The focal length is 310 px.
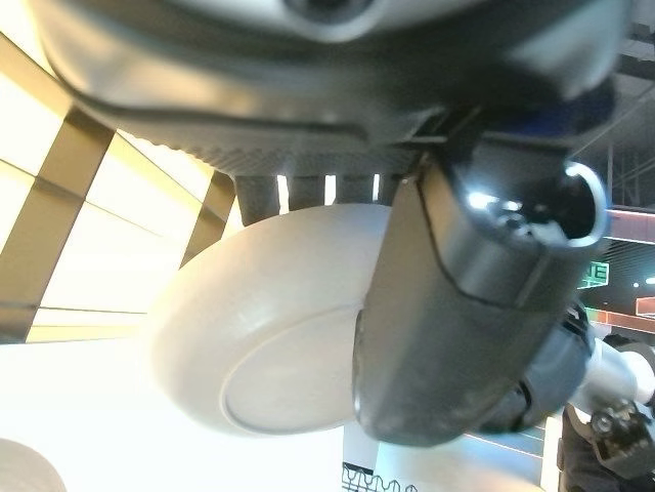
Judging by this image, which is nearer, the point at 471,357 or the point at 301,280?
the point at 471,357

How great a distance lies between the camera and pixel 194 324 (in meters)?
0.094

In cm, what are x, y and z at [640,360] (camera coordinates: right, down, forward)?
(22.9, 7.8, 23.8)

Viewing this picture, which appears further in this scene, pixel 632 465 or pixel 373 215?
pixel 632 465

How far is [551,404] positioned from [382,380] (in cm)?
15.4

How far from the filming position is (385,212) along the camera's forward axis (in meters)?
0.100

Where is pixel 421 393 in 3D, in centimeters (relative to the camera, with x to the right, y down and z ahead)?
(1.8, 3.1, 7.2)

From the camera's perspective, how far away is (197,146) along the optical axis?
6.2 centimetres

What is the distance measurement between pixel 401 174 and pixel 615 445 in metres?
0.255

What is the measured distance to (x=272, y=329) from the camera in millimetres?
91

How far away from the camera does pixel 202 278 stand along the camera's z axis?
0.097 m

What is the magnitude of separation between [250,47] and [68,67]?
0.082 ft

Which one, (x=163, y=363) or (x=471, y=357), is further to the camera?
(x=163, y=363)

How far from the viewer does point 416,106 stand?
51 millimetres

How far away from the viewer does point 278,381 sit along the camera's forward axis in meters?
0.116

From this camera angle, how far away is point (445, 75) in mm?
48

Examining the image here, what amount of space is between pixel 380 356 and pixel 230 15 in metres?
0.068
